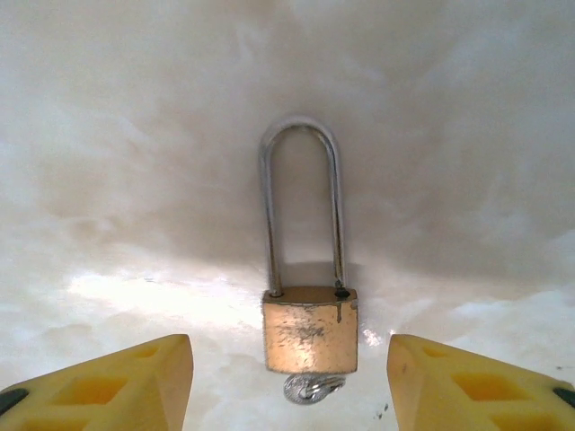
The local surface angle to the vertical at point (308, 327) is 85 degrees.
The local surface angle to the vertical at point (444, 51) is 90 degrees.
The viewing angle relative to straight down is 16 degrees.
